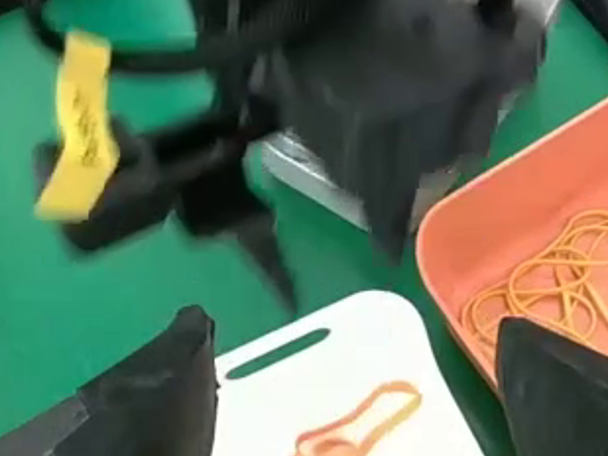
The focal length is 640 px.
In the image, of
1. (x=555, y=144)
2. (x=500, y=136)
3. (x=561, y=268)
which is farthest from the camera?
(x=500, y=136)

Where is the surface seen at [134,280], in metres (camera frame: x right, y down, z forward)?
(-0.113, 0.035, 0.424)

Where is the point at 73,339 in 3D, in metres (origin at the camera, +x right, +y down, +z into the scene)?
(-0.149, 0.072, 0.411)

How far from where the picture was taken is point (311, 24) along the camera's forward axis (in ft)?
0.603

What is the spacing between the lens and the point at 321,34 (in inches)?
7.13

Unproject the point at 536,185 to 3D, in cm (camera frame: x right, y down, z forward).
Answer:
(12.7, -2.3, 34.9)

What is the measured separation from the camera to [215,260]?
41.9 cm

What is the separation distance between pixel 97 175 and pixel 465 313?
0.819 ft

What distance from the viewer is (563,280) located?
0.364 metres

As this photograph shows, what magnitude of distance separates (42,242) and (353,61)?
351 millimetres

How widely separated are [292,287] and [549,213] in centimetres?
19.6

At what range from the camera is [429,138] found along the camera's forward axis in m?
0.167

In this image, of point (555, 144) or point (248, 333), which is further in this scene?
point (248, 333)

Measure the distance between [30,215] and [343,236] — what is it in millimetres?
235

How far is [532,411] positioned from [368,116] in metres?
0.091

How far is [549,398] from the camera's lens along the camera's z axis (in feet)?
0.287

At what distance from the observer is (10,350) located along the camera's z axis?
415 mm

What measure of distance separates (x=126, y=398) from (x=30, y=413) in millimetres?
365

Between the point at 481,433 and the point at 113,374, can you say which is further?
the point at 481,433

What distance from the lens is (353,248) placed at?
405 millimetres

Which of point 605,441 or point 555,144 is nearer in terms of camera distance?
point 605,441

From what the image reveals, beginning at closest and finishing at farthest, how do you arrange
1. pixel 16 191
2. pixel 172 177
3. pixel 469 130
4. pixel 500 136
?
pixel 469 130 → pixel 172 177 → pixel 500 136 → pixel 16 191

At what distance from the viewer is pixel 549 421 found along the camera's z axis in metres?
0.087
